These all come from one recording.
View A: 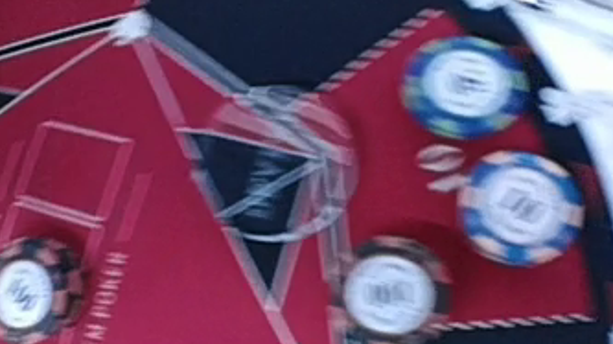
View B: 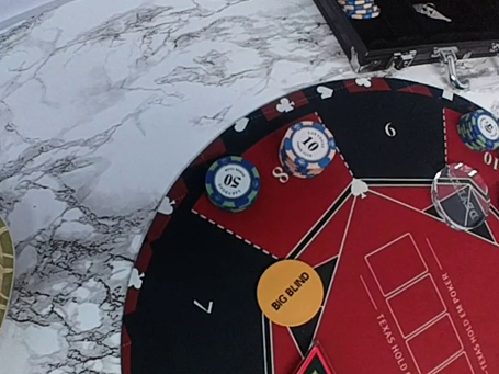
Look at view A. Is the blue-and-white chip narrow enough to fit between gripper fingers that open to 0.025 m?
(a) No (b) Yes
a
